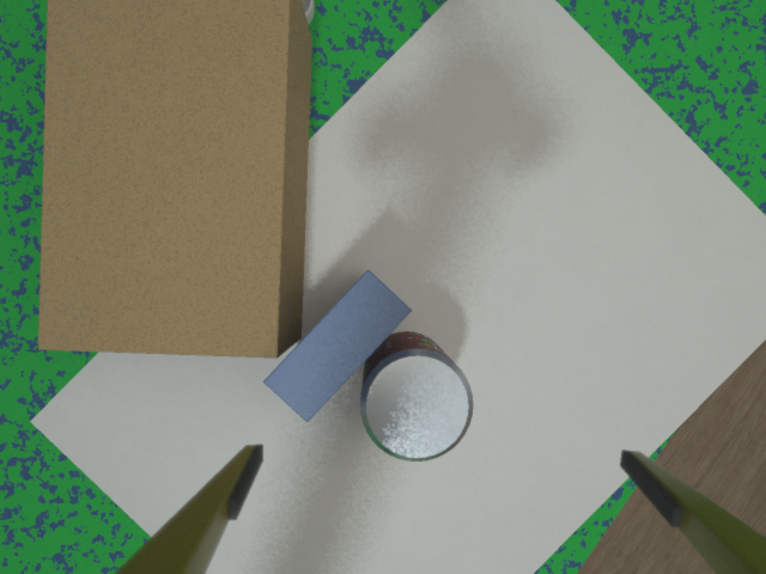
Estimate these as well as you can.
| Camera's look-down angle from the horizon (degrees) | 89° |
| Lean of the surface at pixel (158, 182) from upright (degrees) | 90° |
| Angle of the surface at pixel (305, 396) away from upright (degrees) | 90° |
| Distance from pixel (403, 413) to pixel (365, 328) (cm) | 6 cm |
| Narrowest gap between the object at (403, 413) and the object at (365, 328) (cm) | 1 cm |
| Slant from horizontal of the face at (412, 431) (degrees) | 0° |
